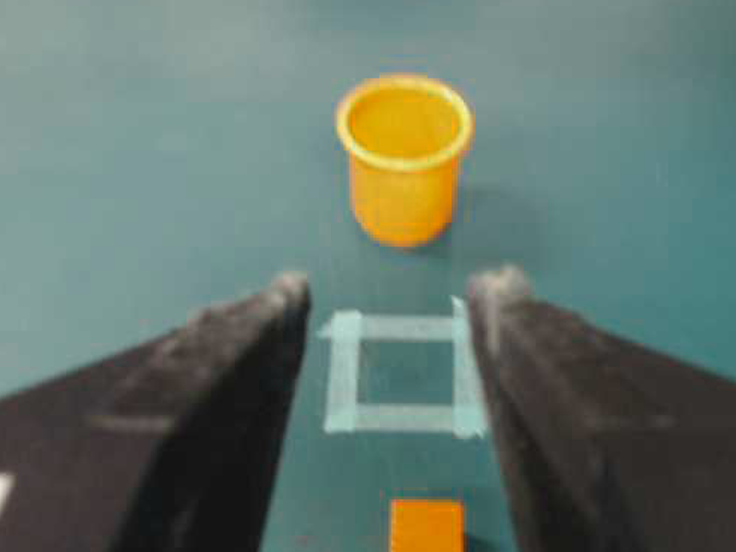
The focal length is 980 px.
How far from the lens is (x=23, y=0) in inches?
22.55

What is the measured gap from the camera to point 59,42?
54.7cm

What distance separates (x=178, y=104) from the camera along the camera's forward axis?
51.6 centimetres

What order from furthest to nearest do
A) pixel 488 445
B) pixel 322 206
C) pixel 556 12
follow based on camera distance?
1. pixel 556 12
2. pixel 322 206
3. pixel 488 445

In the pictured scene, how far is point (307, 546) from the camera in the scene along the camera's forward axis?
359 mm

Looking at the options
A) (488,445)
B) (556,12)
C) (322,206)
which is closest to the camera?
(488,445)

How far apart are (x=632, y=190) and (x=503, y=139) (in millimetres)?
71

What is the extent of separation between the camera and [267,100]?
1.699 feet

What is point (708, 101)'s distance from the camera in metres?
0.519

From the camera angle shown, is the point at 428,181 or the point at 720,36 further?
the point at 720,36

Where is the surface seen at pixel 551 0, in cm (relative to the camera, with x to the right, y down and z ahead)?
(10.9, -16.4, 57.6)

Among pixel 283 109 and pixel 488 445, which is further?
pixel 283 109

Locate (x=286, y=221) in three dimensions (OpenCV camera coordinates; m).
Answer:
(-0.038, -0.026, 0.463)

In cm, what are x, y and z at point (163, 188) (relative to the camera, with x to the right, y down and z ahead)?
(-9.9, -4.2, 47.6)

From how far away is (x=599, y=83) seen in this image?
52.8 cm

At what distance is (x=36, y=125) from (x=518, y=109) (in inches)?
9.82

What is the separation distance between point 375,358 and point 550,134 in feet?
0.548

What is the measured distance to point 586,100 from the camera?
51.9 cm

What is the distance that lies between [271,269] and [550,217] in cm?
13.5

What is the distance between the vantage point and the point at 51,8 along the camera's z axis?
56.8 centimetres

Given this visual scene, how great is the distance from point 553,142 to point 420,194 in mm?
111

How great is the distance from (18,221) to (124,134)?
7.2cm
